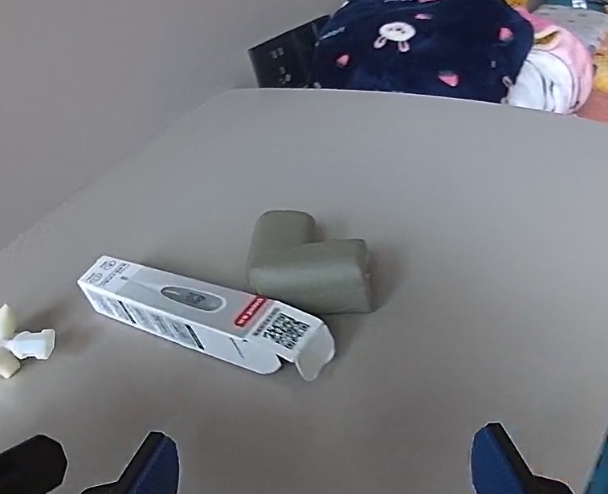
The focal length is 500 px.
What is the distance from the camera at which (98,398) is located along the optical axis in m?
0.236

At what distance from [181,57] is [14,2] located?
0.704 feet

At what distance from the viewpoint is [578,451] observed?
6.02 inches

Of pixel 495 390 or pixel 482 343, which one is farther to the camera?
pixel 482 343

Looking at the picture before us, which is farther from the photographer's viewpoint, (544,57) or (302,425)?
(544,57)

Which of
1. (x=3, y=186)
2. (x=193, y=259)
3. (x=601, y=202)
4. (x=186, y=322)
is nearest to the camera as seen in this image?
(x=186, y=322)

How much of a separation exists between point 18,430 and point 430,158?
12.59 inches

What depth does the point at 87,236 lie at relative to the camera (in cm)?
38.5

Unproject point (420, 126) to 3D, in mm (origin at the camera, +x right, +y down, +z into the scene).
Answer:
(93, -99, 386)

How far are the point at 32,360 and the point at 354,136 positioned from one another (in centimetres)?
29.3

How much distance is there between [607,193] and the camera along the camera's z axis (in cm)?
26.8

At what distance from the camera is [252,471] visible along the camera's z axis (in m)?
0.183

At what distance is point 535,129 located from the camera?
1.128 ft

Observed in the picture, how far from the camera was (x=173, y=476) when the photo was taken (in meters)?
0.107

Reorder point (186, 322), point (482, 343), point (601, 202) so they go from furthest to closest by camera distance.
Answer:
1. point (601, 202)
2. point (186, 322)
3. point (482, 343)

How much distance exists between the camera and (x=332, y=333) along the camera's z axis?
9.16 inches

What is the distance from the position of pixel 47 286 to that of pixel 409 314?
0.272m

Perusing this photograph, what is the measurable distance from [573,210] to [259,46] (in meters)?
0.484

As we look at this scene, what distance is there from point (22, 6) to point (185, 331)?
379 millimetres

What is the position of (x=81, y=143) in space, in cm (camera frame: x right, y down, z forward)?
(-23.0, -11.3, 47.0)

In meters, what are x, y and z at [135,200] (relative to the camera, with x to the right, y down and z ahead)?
(-0.147, -0.043, 0.413)

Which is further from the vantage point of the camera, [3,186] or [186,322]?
[3,186]

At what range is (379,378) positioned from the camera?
0.673ft
